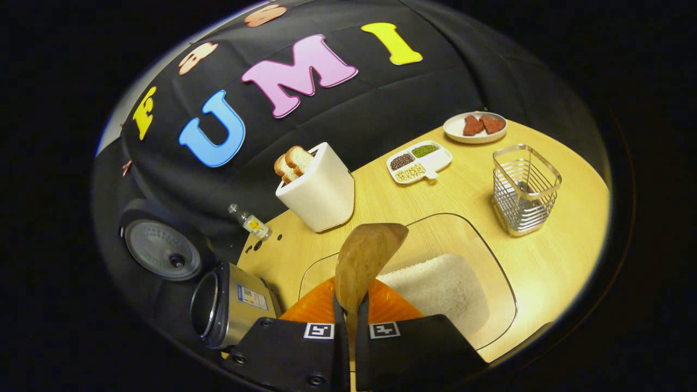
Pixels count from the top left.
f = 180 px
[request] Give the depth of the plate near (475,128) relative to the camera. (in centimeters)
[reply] I'd estimate 36.3 centimeters.
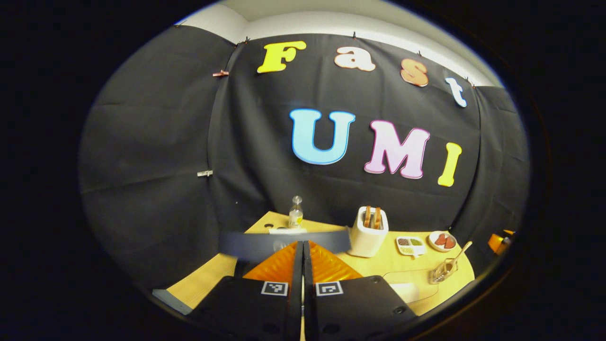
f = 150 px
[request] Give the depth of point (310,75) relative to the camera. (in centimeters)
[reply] I'd estimate 65.3 centimeters.
